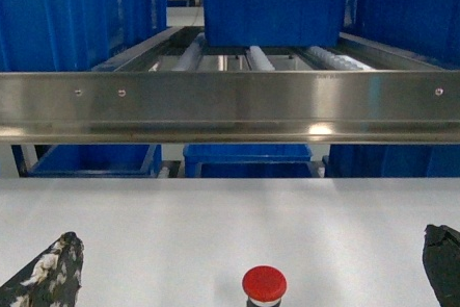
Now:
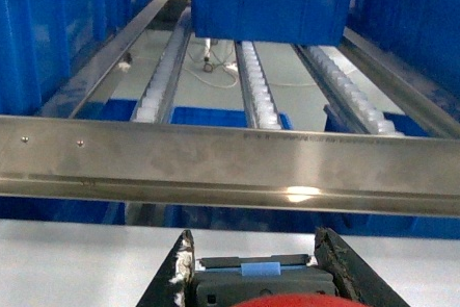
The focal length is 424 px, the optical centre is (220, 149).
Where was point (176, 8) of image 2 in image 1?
[189, 36]
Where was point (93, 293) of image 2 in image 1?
[135, 221]
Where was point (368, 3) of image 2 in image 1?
[359, 9]
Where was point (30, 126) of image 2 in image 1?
[82, 80]
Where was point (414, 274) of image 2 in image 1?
[410, 200]
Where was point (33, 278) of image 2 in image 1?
[84, 213]
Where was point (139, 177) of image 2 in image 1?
[169, 120]
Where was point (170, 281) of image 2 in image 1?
on the gripper
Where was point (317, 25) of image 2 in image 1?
[315, 27]
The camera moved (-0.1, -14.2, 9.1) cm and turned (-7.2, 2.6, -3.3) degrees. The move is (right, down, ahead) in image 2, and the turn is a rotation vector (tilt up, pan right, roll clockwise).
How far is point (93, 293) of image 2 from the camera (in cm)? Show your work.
Same point in image 1: (135, 221)
Lens distortion: small
Corrected for the turn = (135, 221) rotated by (7.2, -2.6, 3.3) degrees = (113, 162)
Parallax in y = 162 − 293 = -131 px
Pixels from centre = 162 − 149 = 13 px
Depth = (focal length × move down − pixels from centre × move ahead) ÷ parallax = (424 × (-14.2) − 13 × 9.1) ÷ (-131) = (-6020.8 − 118.3) ÷ (-131) = -6139.1 ÷ (-131) = 46.9 cm
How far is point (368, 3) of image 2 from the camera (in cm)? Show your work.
Same point in image 1: (359, 9)
Lens distortion: small
Corrected for the turn = (359, 9) rotated by (7.2, -2.6, 3.3) degrees = (354, -42)
Parallax in y = -42 − 3 = -45 px
Pixels from centre = -42 − 149 = -191 px
Depth = (focal length × move down − pixels from centre × move ahead) ÷ parallax = (424 × (-14.2) − (-191) × 9.1) ÷ (-45) = (-6020.8 − (-1738.1)) ÷ (-45) = -4282.7 ÷ (-45) = 95.2 cm
